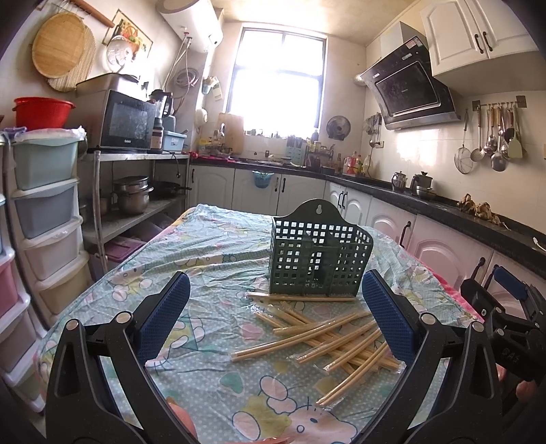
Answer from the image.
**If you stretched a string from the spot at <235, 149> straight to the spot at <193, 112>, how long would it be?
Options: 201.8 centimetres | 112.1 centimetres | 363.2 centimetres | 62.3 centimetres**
62.3 centimetres

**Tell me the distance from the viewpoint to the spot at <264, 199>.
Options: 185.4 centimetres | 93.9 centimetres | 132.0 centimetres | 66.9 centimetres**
185.4 centimetres

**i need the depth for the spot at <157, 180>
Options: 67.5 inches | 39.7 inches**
67.5 inches

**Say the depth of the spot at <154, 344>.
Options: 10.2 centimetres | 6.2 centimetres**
6.2 centimetres

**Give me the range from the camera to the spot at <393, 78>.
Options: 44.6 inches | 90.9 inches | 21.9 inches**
44.6 inches

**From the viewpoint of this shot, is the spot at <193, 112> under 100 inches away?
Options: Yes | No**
Yes

